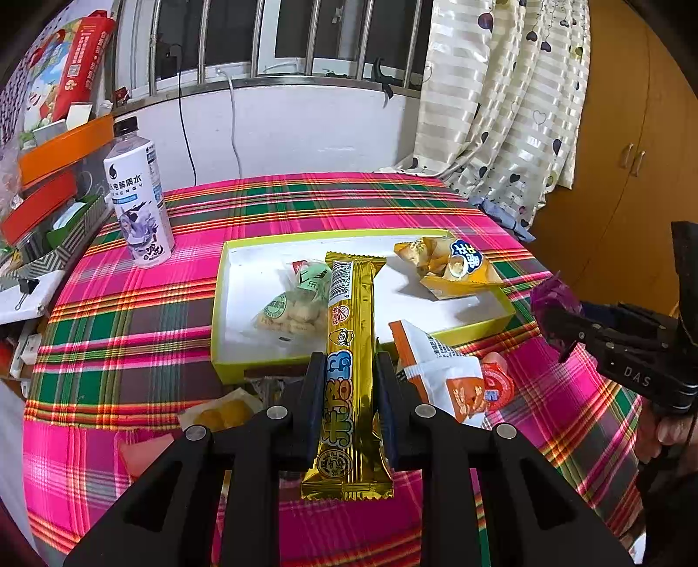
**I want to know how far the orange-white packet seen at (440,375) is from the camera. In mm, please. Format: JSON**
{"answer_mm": 141}

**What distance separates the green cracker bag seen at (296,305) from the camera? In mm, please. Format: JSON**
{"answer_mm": 195}

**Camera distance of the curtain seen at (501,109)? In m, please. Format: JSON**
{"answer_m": 0.574}

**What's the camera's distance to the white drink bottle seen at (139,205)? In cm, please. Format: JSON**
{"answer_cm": 21.6}

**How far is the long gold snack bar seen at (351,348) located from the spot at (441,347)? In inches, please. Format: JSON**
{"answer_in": 2.8}

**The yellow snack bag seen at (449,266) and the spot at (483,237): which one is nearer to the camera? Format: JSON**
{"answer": "yellow snack bag seen at (449,266)"}

